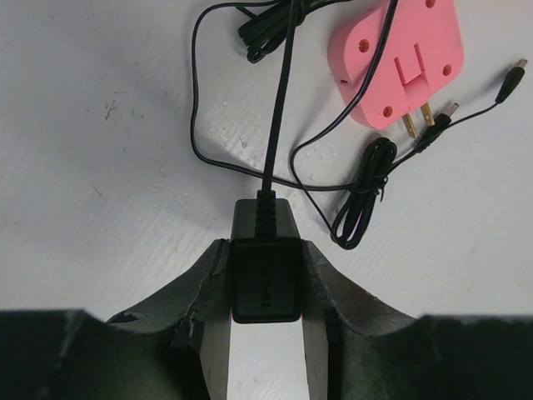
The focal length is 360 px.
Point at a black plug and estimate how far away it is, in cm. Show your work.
Location: (513, 77)
Edge pixels: (496, 103), (525, 60)
Apparent size = sqrt((525 - 496)^2 + (103 - 60)^2) = 52 px
Real size: about 3.3 cm
Distance = focal length * real size / apparent size = 360 * 3.3 / 52 = 22.8 cm
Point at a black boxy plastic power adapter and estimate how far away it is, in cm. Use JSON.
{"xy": [266, 258], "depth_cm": 12.5}
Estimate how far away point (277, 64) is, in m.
0.17
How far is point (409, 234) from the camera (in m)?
0.24
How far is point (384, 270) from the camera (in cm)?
24.8
